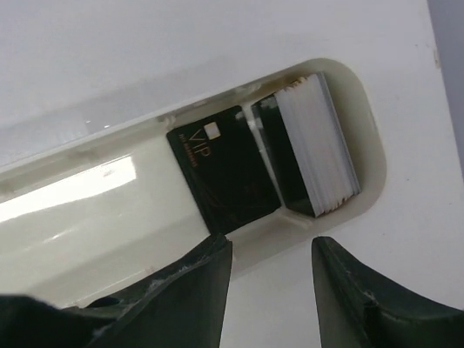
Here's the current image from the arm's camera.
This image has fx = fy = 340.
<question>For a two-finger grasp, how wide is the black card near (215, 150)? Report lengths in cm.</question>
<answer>about 6 cm</answer>
